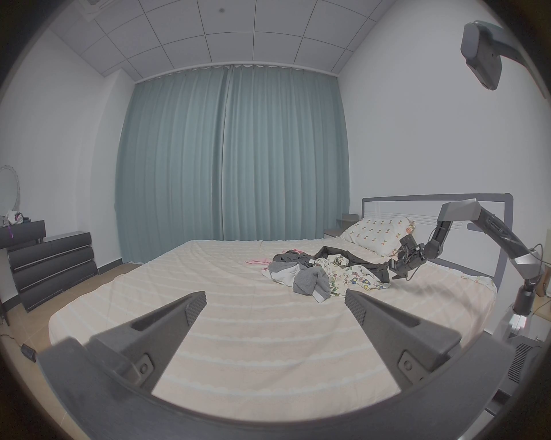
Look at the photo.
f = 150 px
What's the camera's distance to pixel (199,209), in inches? 66.0 inches
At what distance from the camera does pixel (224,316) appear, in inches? 16.6 inches
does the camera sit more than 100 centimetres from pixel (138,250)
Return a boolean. true
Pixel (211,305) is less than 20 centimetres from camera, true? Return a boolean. false
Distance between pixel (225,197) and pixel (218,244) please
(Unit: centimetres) 61.1 centimetres
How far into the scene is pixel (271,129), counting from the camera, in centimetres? 169.6 centimetres
